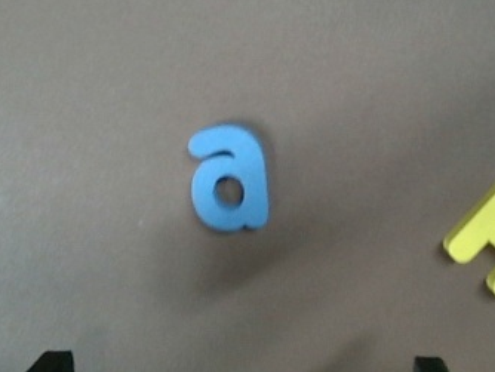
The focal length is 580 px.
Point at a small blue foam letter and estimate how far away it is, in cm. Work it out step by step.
Position in the image: (227, 148)
Endpoints: (225, 124), (231, 231)
Size in the image = √((231 − 225)² + (231 − 124)²) = 107 px
Physical size ≈ 3.4 cm
Distance from the camera = focal length × physical size / size in the image = 580 × 3.4 / 107 = 18.4 cm
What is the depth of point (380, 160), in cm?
18.6
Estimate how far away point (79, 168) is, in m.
0.187
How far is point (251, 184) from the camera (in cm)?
18.0
